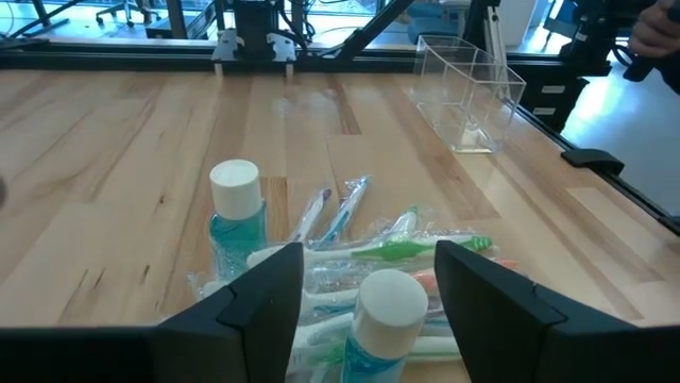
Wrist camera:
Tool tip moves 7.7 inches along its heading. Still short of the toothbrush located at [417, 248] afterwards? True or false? False.
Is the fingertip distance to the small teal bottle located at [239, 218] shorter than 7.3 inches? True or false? True.
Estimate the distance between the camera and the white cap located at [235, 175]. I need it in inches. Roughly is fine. 6
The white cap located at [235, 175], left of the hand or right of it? left
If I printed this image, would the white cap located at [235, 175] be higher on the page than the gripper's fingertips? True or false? True.
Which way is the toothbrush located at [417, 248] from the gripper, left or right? right
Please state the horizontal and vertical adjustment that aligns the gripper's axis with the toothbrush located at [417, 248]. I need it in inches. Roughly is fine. 1 right and 2 down
